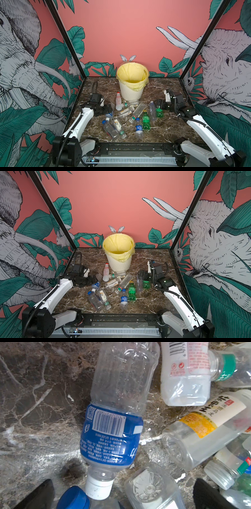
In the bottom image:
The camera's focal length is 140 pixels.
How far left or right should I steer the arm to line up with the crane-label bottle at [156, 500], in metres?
0.04m right.

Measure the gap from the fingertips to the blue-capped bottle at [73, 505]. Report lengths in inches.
About 3in.

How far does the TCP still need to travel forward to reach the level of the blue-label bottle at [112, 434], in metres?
About 0.04m.

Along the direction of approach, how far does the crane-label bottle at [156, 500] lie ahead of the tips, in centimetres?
About 4cm.

